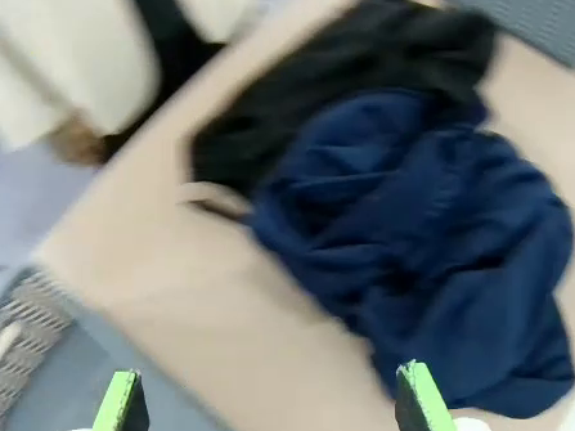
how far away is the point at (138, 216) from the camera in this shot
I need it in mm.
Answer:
About 516 millimetres
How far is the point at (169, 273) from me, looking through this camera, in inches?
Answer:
About 19.0 inches
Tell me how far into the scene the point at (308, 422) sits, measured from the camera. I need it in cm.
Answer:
About 40.8 centimetres
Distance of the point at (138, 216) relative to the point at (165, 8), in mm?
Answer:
About 340 millimetres
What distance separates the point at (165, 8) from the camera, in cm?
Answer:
About 64.4 centimetres
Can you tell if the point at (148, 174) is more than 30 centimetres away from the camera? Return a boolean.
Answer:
True
